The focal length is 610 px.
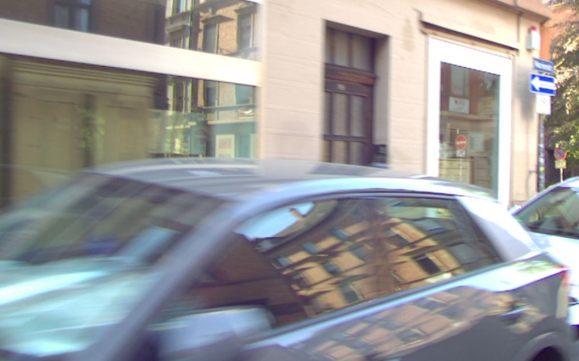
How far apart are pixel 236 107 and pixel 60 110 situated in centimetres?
201

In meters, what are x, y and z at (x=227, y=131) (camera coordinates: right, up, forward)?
(-0.71, 0.55, 6.95)

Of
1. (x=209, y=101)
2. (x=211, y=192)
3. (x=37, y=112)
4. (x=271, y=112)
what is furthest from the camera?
(x=209, y=101)

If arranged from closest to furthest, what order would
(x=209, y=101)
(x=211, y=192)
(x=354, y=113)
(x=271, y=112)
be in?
1. (x=211, y=192)
2. (x=271, y=112)
3. (x=209, y=101)
4. (x=354, y=113)

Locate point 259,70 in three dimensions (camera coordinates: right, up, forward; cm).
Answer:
(-32, 113, 643)

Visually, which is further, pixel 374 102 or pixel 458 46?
pixel 458 46

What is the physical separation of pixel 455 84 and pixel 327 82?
12.2ft

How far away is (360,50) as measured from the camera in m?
8.08

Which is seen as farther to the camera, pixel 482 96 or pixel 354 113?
pixel 482 96

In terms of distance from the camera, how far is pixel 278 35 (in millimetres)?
6611

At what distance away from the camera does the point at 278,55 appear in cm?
660

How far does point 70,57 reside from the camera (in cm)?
510

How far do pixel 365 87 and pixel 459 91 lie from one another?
9.81 feet

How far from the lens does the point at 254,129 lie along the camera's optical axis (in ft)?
21.2

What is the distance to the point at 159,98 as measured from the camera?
21.4ft

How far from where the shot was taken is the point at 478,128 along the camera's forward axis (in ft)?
32.7

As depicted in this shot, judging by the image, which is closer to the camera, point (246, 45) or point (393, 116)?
point (246, 45)

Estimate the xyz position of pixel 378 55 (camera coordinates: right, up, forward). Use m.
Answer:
(1.17, 1.59, 7.99)

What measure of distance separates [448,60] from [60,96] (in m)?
5.47

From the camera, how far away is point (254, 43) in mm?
6562

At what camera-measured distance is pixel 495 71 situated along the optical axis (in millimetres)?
9635

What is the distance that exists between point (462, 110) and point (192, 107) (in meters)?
5.23

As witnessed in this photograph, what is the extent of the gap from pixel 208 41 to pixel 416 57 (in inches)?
112
